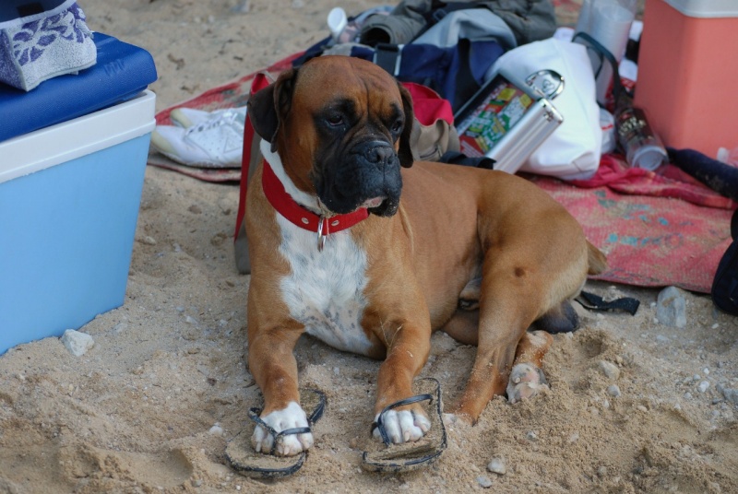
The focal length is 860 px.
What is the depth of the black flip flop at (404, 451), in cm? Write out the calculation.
Edges: (417, 379), (417, 469)
Physical size ≈ 29.2 cm
Size in the image = 469 − 379 = 90 px
Distance = focal length × physical size ÷ size in the image = 860 × 29.2 ÷ 90 = 279.0 cm
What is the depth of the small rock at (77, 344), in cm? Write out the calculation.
Edges: (66, 330), (86, 353)
Physical size ≈ 12.4 cm
Size in the image = √((86 − 66)² + (353 − 330)²) = 30 px
Distance = focal length × physical size ÷ size in the image = 860 × 12.4 ÷ 30 = 355.5 cm
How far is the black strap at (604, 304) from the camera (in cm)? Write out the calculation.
Edges: (576, 299), (638, 307)
Physical size ≈ 30.1 cm
Size in the image = √((638 − 576)² + (307 − 299)²) = 63 px
Distance = focal length × physical size ÷ size in the image = 860 × 30.1 ÷ 63 = 410.9 cm
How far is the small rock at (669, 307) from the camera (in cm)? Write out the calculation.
Edges: (672, 286), (672, 327)
Physical size ≈ 19.7 cm
Size in the image = 327 − 286 = 41 px
Distance = focal length × physical size ÷ size in the image = 860 × 19.7 ÷ 41 = 413.2 cm
